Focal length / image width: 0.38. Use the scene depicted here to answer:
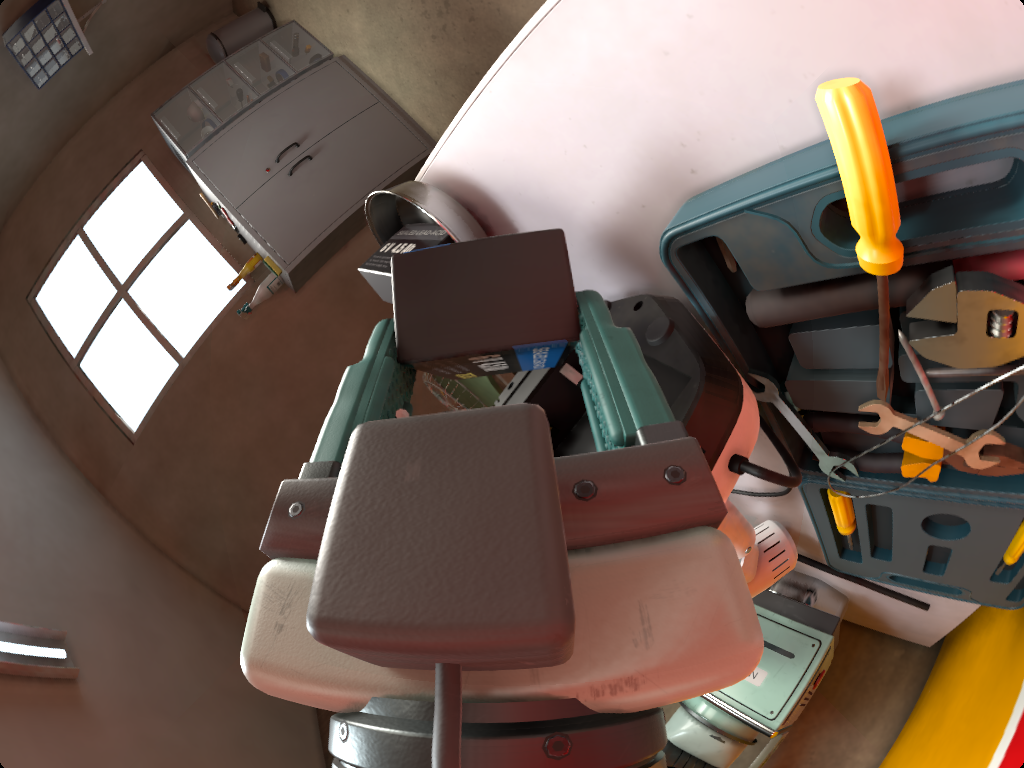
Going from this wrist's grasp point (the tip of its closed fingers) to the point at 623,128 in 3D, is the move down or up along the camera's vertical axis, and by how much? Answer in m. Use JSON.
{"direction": "up", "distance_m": 0.103}

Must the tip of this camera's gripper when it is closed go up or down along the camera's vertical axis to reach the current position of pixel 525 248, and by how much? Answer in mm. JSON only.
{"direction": "up", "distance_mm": 29}

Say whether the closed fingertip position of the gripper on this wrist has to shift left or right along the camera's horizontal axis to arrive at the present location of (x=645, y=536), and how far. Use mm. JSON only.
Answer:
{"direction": "right", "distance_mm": 32}

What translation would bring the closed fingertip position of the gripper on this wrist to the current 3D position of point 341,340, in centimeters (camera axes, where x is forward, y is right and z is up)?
(164.4, -85.2, 19.8)

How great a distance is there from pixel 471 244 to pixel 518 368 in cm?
8.6

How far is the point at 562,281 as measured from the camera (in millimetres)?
136

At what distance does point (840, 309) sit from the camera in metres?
0.117

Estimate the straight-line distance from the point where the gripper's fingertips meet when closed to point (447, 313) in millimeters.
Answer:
24

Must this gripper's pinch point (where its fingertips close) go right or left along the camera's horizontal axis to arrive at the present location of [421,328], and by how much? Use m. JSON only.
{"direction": "left", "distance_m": 0.024}

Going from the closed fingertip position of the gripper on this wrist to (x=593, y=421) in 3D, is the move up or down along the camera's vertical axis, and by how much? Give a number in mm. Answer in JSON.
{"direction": "down", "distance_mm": 34}

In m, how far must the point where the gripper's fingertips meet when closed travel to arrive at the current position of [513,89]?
0.141

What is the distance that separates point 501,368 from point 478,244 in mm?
75

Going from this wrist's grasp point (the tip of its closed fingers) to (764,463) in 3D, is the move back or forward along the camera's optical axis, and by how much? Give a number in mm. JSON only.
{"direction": "forward", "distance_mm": 142}

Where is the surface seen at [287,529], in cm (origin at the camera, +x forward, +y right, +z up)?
(6.8, -4.8, -3.1)

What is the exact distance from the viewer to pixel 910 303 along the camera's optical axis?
0.275ft

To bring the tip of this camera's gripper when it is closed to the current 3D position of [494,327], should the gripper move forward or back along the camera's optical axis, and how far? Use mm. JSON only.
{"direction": "back", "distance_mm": 20}

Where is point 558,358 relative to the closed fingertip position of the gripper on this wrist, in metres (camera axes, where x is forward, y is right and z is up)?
(0.029, 0.032, -0.009)

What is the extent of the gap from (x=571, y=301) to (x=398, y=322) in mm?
65

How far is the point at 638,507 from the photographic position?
64 mm

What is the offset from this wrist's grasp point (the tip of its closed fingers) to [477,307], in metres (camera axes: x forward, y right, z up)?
(-0.019, -0.004, 0.006)
